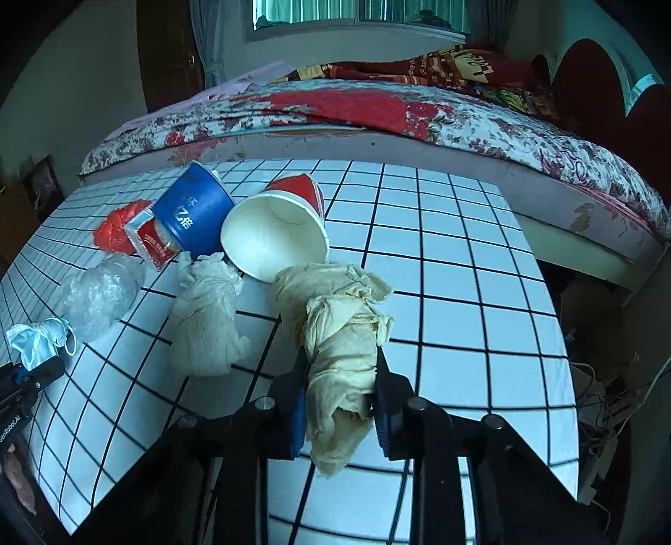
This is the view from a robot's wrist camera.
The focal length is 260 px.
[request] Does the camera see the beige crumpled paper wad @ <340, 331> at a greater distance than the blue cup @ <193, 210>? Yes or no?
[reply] No.
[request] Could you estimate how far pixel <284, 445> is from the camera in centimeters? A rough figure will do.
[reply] 6 centimeters.
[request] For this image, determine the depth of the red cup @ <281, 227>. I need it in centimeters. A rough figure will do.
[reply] 16 centimeters.
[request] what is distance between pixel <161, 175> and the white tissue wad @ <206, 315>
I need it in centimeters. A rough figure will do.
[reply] 43 centimeters.
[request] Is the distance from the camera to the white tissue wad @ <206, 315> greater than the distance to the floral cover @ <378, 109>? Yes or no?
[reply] No.
